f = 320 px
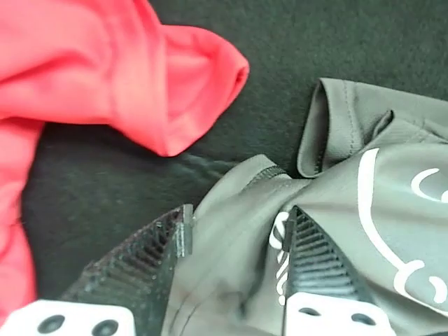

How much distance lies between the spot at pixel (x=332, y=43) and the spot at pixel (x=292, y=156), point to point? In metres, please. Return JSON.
{"estimate_m": 0.060}
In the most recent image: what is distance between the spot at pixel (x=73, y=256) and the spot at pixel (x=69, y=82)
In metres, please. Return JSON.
{"estimate_m": 0.099}
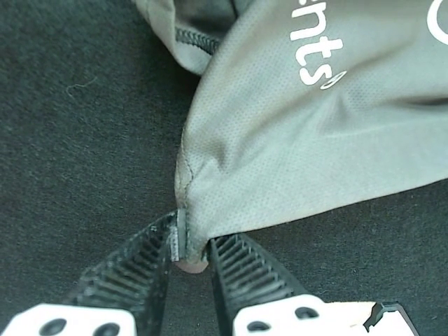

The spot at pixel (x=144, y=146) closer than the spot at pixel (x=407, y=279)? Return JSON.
{"estimate": true}
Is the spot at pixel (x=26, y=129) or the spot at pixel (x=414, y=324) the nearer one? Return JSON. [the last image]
{"estimate": "spot at pixel (x=26, y=129)"}
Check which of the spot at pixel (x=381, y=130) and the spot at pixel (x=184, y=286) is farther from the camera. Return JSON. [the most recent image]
{"estimate": "spot at pixel (x=184, y=286)"}
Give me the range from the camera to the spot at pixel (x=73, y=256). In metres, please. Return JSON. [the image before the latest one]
{"estimate_m": 0.185}
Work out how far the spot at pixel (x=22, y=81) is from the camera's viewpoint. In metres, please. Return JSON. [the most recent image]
{"estimate_m": 0.163}
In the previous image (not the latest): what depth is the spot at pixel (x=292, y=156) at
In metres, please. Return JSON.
{"estimate_m": 0.169}
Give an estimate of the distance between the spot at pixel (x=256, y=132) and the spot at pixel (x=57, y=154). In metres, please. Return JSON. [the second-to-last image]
{"estimate_m": 0.112}
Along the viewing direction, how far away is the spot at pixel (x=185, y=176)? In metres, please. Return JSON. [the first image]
{"estimate_m": 0.174}
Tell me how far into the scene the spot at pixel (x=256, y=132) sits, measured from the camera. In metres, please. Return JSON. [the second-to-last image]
{"estimate_m": 0.169}
